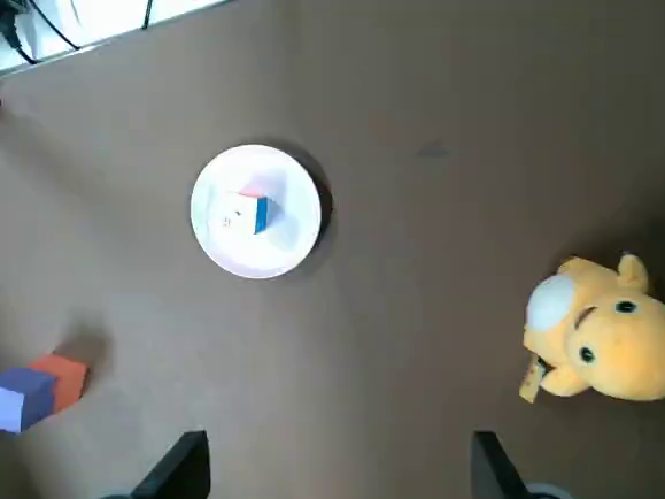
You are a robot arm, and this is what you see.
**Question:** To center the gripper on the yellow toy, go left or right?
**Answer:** right

